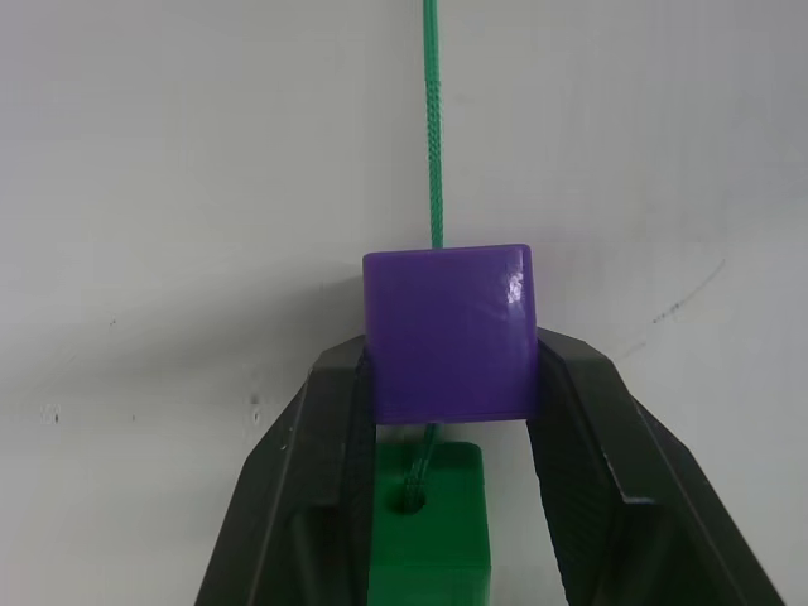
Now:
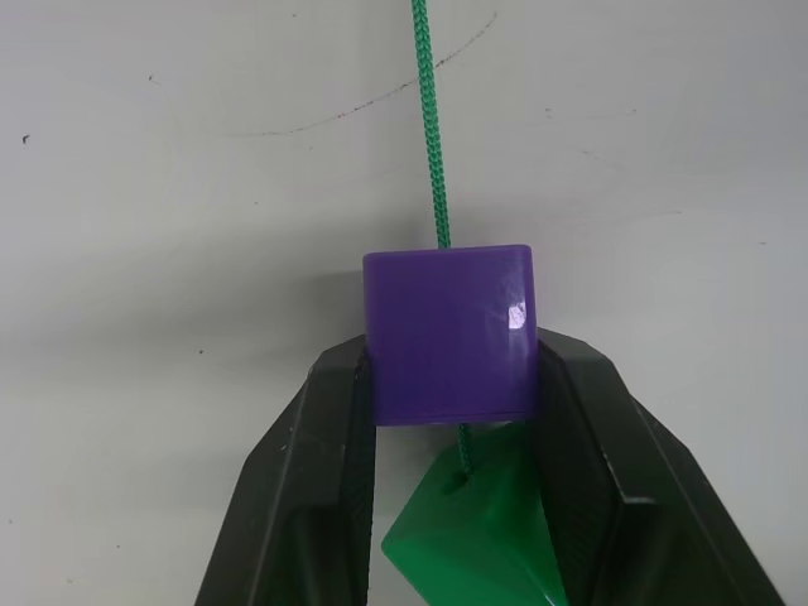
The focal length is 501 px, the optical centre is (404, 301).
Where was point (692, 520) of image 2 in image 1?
on the gripper
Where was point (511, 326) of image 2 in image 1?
moved
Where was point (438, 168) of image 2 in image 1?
moved
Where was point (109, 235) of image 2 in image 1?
hidden
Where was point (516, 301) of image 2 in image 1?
moved
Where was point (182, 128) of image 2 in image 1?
hidden
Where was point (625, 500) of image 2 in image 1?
on the gripper
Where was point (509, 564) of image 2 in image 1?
out of view
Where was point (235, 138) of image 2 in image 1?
hidden
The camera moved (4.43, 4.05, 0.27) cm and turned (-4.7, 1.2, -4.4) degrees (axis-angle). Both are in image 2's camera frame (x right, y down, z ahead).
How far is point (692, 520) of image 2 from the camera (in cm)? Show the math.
In image 1: it moves with the camera, so can't triangulate
Depth by eye ≈ 5.8 cm
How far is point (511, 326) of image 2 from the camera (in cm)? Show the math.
In image 1: it moved, so can't triangulate
Depth by eye ≈ 8.3 cm
